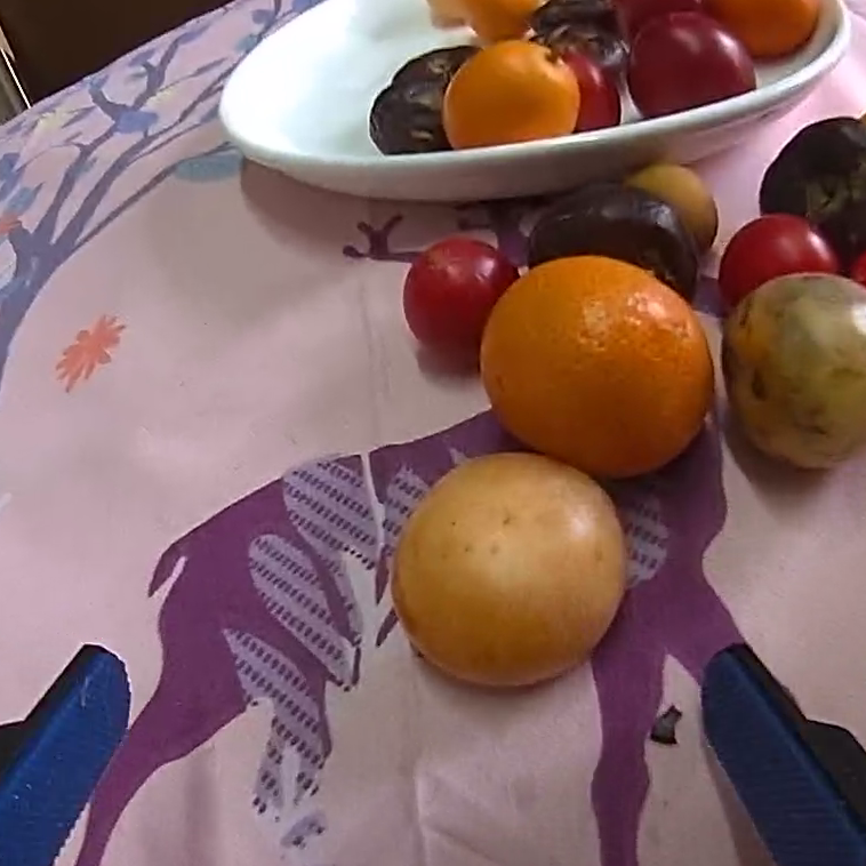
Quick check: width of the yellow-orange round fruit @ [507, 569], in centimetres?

4.1 centimetres

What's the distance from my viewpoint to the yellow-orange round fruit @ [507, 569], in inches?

4.5 inches

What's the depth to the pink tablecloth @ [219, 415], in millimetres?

193 millimetres

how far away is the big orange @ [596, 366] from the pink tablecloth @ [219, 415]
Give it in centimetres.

11.3 centimetres

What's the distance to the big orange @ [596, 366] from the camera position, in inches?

4.8 inches

